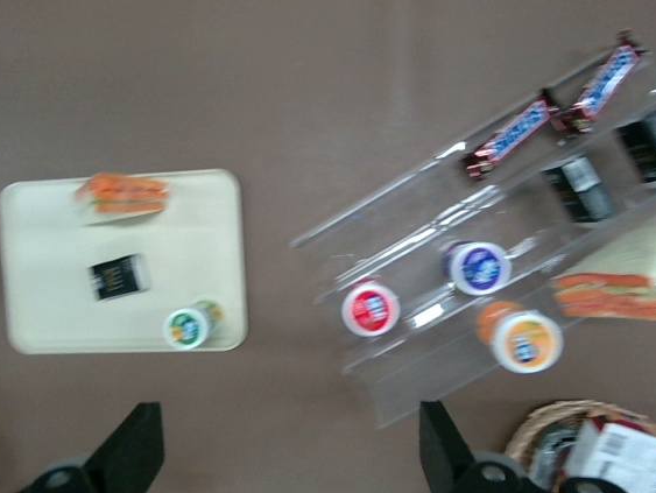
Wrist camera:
**Range to the point at x=464, y=83?
1) 624 mm 2) 1011 mm**
1)

**Find the distance between the point at x=26, y=133 and the point at x=464, y=83.
1) 661 mm 2) 361 mm**
1)

**Estimate how far from the lens the point at x=128, y=187 is.
1) 609 mm 2) 383 mm**
1)

**depth of the point at x=552, y=220
1) 980 mm 2) 620 mm**
2)

